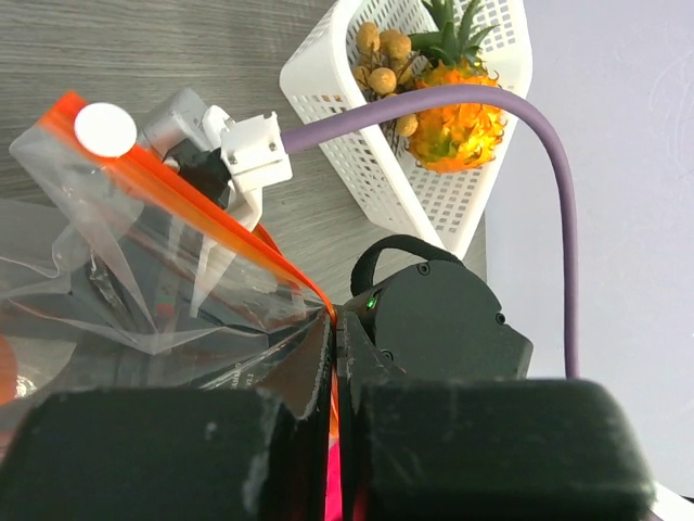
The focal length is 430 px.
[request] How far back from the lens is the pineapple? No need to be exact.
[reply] Approx. 41 centimetres
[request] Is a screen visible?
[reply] No
